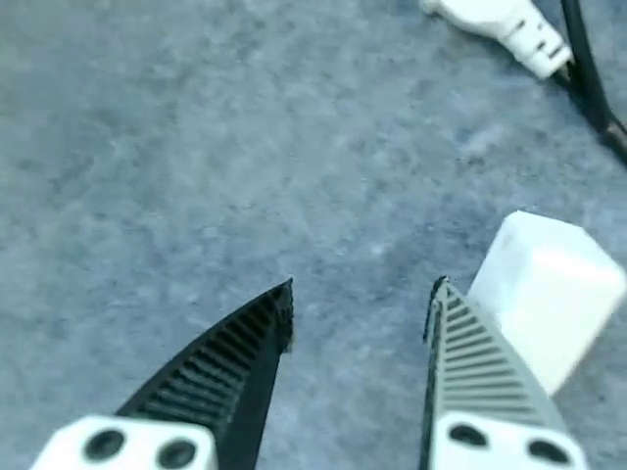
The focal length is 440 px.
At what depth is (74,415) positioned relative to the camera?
8.03 inches

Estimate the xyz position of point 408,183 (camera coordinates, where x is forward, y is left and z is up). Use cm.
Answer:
(13.6, -3.0, 1.6)

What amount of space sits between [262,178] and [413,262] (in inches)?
2.29

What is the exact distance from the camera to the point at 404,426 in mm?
149

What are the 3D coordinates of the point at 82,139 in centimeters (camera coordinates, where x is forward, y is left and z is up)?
(17.6, 9.1, 3.8)

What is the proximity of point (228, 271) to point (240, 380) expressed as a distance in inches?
2.88

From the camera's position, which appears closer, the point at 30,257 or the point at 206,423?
the point at 206,423

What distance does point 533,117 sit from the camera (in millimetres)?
122

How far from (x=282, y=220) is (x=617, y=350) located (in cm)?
10.6

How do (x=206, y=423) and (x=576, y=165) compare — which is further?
(x=576, y=165)

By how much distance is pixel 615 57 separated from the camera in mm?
113

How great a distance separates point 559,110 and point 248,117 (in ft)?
0.307

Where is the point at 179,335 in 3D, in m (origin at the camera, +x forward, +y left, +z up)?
(0.175, 0.052, -0.039)

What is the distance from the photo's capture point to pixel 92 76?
171 mm

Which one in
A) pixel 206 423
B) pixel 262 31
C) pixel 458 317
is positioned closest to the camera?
pixel 206 423

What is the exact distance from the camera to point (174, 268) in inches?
6.72

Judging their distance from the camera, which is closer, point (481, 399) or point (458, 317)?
point (481, 399)

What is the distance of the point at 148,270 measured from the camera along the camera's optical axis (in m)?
0.175

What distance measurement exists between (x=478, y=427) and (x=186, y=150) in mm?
129

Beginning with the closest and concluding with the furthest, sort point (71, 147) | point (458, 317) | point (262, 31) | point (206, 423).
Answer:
point (206, 423)
point (458, 317)
point (262, 31)
point (71, 147)

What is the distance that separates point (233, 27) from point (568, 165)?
4.38 inches

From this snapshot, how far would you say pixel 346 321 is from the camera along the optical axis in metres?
0.150

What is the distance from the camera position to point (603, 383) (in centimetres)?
12.6
